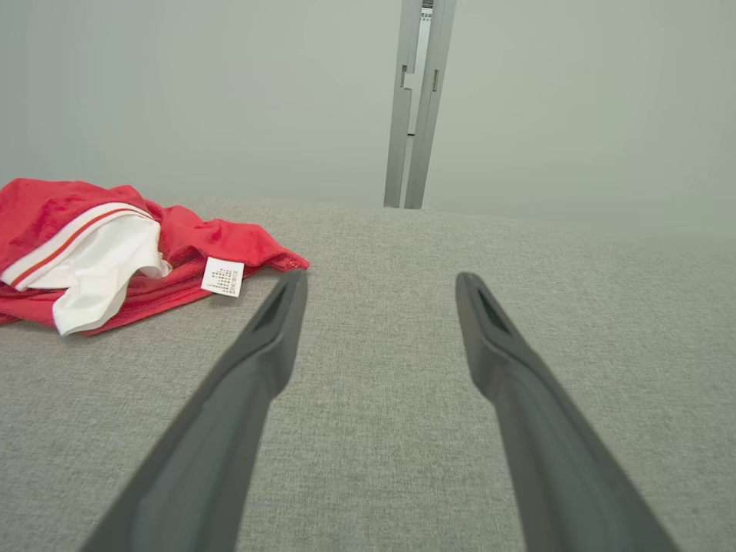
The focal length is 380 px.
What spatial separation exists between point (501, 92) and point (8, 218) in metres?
0.69

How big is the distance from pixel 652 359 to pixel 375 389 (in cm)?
19.6

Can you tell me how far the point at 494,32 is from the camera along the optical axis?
0.59 metres

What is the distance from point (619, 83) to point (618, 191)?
0.21 metres

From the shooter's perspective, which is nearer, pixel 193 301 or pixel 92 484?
pixel 92 484

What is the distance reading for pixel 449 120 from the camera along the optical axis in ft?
2.22

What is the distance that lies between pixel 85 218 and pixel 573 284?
400 mm

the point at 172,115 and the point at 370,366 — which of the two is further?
the point at 172,115

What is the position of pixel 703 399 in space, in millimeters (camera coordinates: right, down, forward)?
(213, 79, 232)

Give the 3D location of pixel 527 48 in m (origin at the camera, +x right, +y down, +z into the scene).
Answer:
(0.267, -0.381, 0.607)

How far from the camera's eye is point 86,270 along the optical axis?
0.899 ft

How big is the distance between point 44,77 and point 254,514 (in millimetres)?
826

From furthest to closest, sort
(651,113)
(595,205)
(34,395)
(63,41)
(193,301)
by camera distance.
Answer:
(595,205), (651,113), (63,41), (193,301), (34,395)

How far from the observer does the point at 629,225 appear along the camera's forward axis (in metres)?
0.79

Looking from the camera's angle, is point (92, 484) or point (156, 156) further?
point (156, 156)

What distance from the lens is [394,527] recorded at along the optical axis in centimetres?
17.1

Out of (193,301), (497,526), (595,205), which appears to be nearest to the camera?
(497,526)

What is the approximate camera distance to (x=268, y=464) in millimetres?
188

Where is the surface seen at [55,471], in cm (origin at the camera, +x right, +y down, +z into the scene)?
(-15.0, 9.4, 17.8)

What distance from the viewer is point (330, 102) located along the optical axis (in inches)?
25.84

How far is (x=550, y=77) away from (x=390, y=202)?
356 mm

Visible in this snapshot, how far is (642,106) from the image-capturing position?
2.151 ft

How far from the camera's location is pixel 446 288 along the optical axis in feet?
1.02
